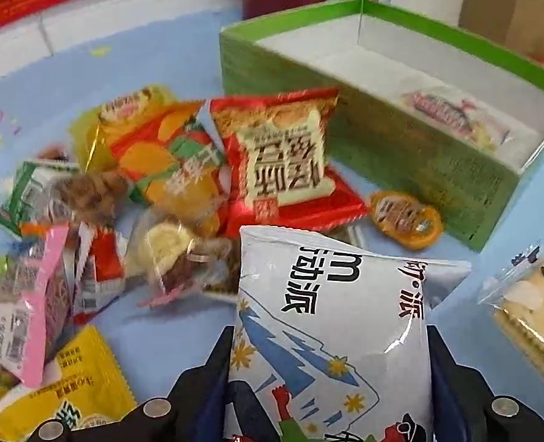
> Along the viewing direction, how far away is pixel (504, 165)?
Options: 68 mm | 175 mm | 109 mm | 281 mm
175 mm
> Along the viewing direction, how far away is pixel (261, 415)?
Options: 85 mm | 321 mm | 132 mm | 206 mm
85 mm
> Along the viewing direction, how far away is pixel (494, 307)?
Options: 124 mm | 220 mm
124 mm
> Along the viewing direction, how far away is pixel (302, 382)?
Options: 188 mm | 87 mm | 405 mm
87 mm
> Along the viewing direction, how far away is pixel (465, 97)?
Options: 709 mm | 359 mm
359 mm
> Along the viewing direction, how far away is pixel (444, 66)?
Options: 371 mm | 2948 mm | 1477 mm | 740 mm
371 mm
